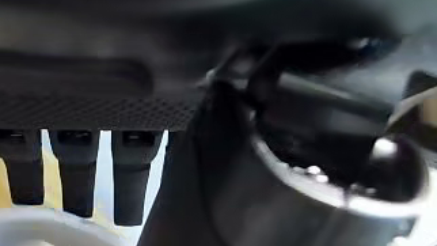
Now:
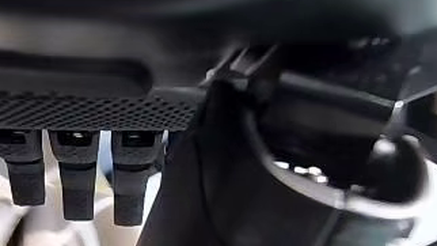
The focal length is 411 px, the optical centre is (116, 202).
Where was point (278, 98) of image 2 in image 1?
on the gripper
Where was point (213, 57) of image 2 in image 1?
on the gripper
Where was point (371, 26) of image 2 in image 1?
on the gripper
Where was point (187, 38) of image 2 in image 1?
on the gripper
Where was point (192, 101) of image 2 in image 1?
on the gripper
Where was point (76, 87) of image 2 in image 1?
on the gripper
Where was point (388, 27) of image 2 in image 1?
on the gripper
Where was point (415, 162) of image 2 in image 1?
on the gripper
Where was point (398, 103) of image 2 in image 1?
on the gripper
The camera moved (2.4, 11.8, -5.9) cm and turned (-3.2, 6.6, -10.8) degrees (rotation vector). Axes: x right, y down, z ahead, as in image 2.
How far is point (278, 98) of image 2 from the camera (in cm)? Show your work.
Same point in image 1: it moves with the camera, so can't triangulate
Depth ≈ 5.7 cm
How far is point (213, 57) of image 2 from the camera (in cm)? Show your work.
Same point in image 1: it moves with the camera, so can't triangulate
Depth ≈ 5.8 cm
